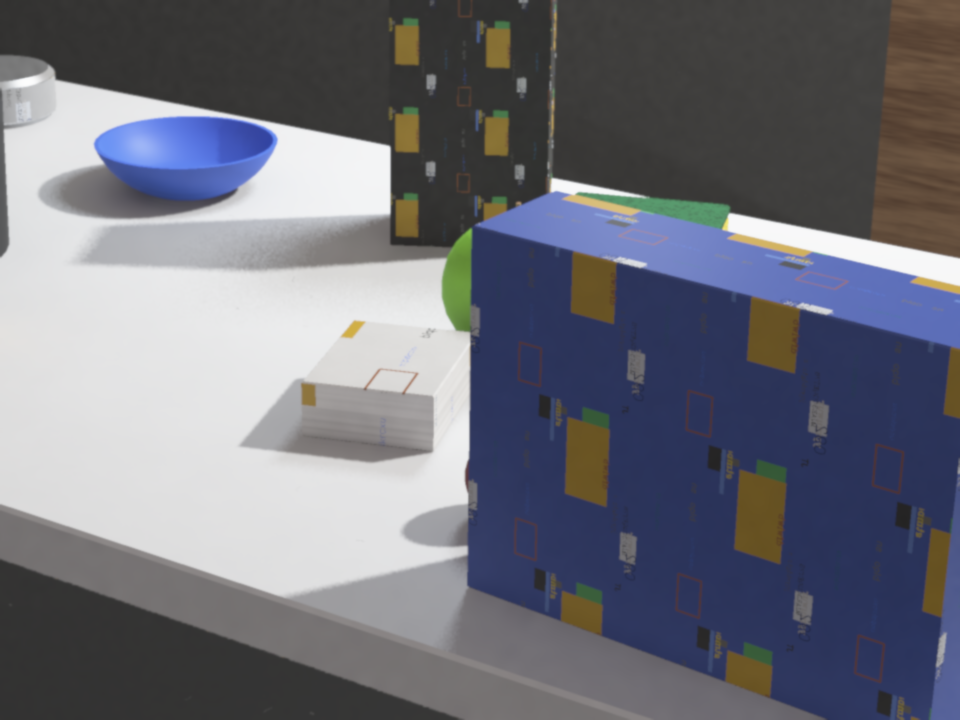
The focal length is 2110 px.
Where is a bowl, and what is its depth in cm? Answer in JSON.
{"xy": [186, 150], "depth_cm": 145.4}
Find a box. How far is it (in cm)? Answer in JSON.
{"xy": [388, 386], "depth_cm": 103.8}
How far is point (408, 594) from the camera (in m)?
0.91
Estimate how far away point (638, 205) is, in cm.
128.2
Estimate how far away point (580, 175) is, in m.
3.69
